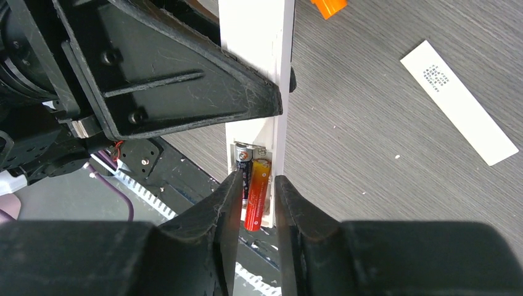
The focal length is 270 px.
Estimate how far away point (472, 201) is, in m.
0.305
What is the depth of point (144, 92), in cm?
13.3
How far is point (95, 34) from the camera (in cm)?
11.8
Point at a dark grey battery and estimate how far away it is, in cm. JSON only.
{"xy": [242, 151], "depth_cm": 14.7}
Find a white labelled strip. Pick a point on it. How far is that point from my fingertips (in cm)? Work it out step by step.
Where the fingertips would meet: at (257, 179), depth ≈ 14.9 cm
White labelled strip: at (424, 63), depth ≈ 26.7 cm
Forward = object depth - fingertip depth = 26.7 - 14.9 = 11.8 cm
Right of the fingertips ≈ 16.6 cm
Down from the fingertips ≈ -10.3 cm
Total distance = √(forward² + right² + down²) = √(11.8² + 16.6² + (-10.3)²) = 22.8 cm
